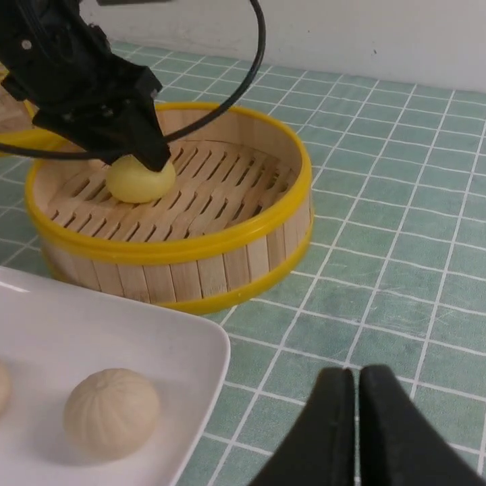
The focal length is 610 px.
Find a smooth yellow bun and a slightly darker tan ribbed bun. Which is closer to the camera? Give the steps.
Smooth yellow bun: at (138, 181), depth ≈ 51.2 cm
Slightly darker tan ribbed bun: at (111, 411), depth ≈ 34.6 cm
Comparison: 34.6 < 51.2
Closer: slightly darker tan ribbed bun
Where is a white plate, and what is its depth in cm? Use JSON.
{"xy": [55, 317], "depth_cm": 44.7}
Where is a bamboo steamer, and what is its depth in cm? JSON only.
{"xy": [169, 249], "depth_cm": 42.2}
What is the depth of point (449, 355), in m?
0.433
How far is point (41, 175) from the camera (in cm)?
50.0
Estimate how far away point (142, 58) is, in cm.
88.0
